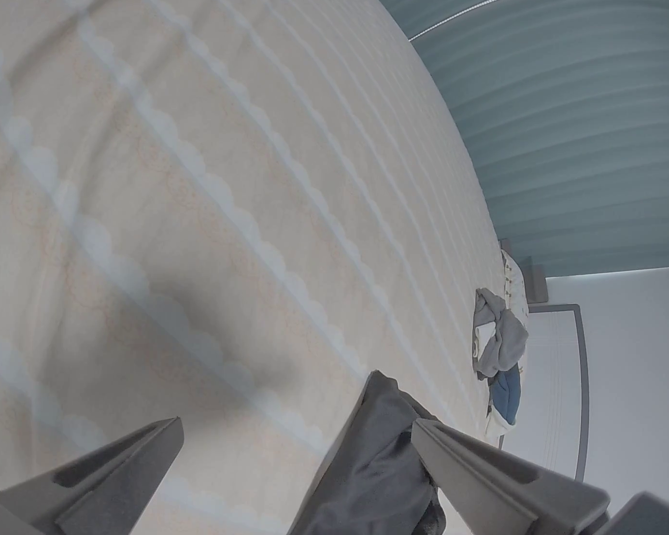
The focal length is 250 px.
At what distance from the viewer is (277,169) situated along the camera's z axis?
19.0cm

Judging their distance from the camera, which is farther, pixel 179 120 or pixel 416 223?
pixel 416 223

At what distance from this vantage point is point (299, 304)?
0.18m

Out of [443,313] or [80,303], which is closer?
[80,303]

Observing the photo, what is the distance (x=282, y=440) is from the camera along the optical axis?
14.8 centimetres

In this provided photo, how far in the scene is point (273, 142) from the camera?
0.627 feet

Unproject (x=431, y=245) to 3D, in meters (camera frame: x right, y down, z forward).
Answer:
(0.159, -0.038, 0.410)

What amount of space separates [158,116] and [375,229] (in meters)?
0.23

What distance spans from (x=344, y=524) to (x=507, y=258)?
1.57 meters

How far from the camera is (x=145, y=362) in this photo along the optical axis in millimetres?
97

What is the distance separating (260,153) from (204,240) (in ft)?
0.28

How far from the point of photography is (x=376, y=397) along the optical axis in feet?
0.69

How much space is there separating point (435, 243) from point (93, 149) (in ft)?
1.48

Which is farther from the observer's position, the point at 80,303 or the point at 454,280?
the point at 454,280

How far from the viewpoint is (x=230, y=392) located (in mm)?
129

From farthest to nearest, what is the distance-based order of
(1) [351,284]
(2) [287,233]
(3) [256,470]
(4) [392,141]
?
(4) [392,141]
(1) [351,284]
(2) [287,233]
(3) [256,470]

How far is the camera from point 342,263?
228 millimetres

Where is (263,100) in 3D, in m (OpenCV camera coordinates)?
(-0.056, -0.145, 0.191)

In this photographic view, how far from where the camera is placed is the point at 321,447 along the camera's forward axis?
173 mm

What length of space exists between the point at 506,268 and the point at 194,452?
156.8 cm

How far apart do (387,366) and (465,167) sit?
916 millimetres

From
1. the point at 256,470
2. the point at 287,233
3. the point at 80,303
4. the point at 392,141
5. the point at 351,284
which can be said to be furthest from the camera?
the point at 392,141

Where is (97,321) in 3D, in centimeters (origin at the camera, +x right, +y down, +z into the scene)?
(-11.1, 2.2, 8.4)
